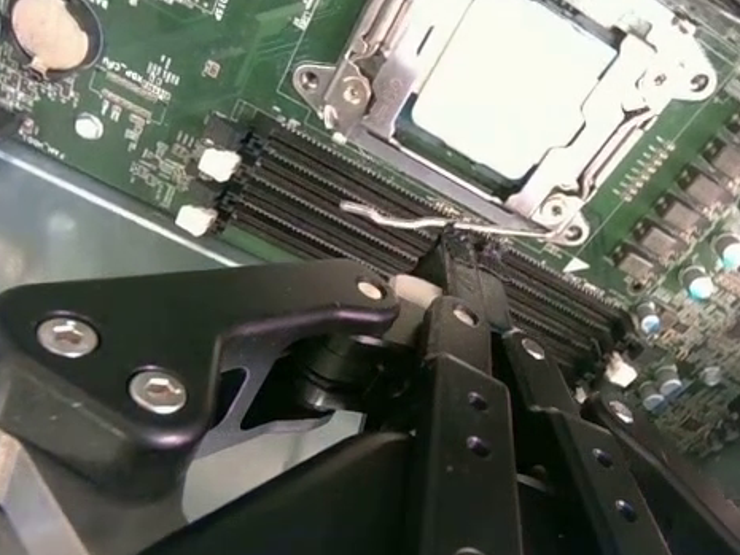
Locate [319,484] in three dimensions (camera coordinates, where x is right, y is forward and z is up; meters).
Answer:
(-0.006, 0.073, -0.024)

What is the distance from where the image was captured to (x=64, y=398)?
0.217 ft

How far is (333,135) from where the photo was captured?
0.619ft

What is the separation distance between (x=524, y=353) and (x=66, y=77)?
0.498ft

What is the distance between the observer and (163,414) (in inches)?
2.70

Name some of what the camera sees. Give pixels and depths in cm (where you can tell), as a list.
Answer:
- thin wire locking lever (400, 223)
- cpu cover (635, 78): 16.7 cm

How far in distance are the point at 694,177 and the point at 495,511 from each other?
0.15 m

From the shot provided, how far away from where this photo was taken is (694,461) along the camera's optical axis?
0.25m

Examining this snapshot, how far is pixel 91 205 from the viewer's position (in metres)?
0.20

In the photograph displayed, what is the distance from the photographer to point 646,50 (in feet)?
0.54

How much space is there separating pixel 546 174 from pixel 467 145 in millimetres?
25

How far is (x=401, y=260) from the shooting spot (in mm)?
210

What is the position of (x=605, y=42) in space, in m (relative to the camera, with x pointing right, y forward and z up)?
(0.062, 0.164, 0.062)

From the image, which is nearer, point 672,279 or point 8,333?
point 8,333

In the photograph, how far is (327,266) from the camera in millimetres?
110

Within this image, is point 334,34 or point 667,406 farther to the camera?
point 667,406

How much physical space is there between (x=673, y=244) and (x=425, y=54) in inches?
3.93

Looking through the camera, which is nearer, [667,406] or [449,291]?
[449,291]
